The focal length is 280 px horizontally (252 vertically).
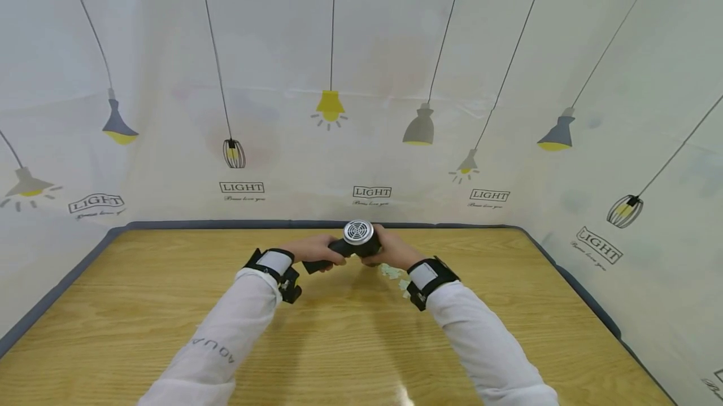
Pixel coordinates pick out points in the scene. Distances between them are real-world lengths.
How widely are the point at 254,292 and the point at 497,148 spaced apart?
0.553 meters

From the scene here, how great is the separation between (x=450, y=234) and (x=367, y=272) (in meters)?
0.261

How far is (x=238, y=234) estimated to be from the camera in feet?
2.256

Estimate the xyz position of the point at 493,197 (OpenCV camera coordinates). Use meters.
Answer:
(0.327, -0.017, 0.695)

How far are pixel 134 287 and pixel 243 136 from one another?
0.374 m

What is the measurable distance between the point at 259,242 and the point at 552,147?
700mm

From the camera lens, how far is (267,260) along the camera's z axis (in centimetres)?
39.9

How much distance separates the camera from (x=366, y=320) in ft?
1.673

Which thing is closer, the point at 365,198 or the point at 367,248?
the point at 367,248

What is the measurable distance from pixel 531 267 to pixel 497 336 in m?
0.401

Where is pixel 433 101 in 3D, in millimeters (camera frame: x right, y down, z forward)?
(140, -218, 544)

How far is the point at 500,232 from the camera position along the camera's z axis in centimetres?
74.3

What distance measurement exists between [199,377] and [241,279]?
4.76 inches

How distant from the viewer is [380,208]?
0.700 metres

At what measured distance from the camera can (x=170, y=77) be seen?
471 millimetres

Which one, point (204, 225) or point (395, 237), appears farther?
point (204, 225)

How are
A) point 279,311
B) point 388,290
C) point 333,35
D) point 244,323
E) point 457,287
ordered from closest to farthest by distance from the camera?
point 244,323, point 457,287, point 333,35, point 279,311, point 388,290

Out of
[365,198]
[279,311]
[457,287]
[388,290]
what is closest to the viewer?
[457,287]

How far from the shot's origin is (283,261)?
0.406 m

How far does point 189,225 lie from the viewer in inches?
26.34

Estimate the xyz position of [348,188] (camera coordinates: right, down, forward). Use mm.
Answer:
(-29, -38, 653)

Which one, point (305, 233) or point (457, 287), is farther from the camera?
point (305, 233)

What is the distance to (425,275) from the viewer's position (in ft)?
1.342
